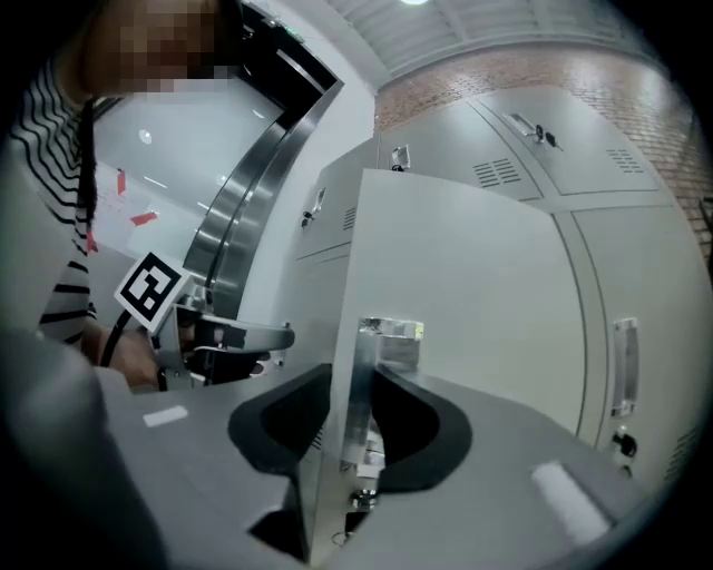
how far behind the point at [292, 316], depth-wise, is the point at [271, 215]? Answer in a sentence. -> I'd say 85 millimetres.
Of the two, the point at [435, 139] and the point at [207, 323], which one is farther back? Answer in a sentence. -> The point at [435, 139], it's more distant.
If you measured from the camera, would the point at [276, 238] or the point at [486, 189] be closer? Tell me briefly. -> Should be the point at [486, 189].
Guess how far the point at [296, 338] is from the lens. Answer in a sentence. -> That's 347 millimetres.
